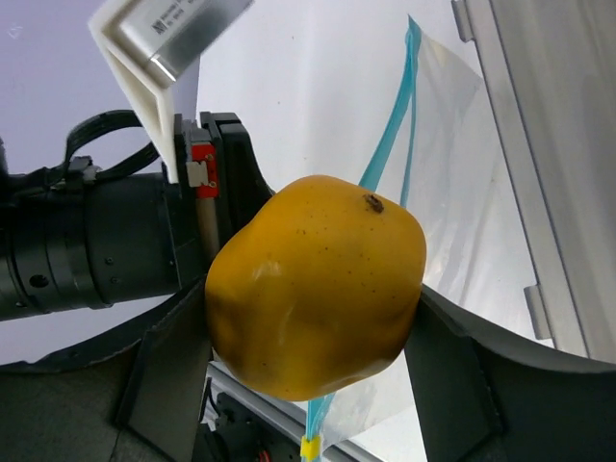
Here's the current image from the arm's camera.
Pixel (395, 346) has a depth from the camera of 11 cm.
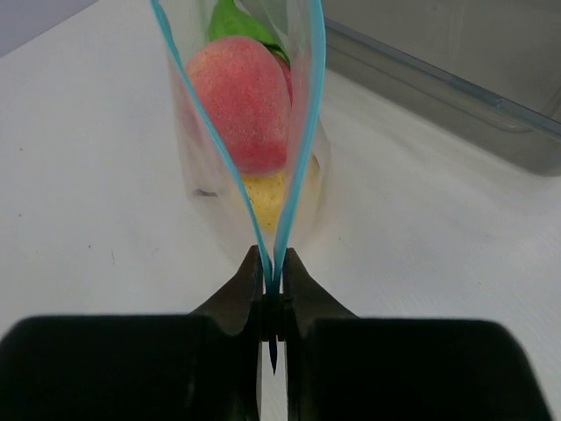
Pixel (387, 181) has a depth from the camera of 30 cm.
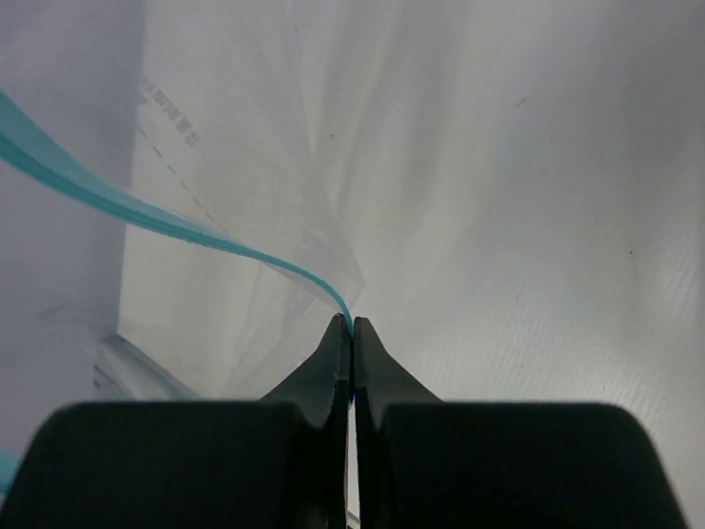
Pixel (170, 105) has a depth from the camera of 51 cm.
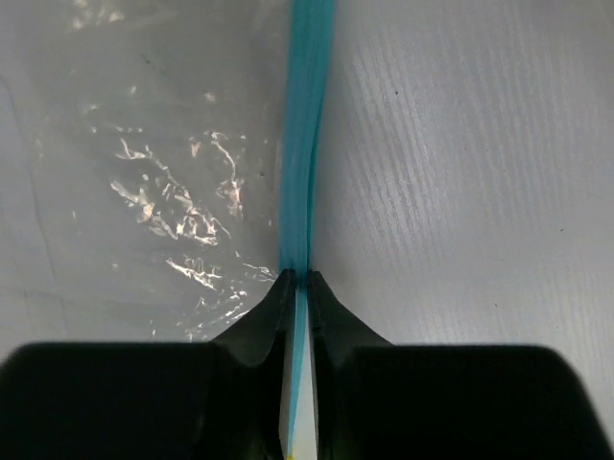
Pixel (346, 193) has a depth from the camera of 14 cm.
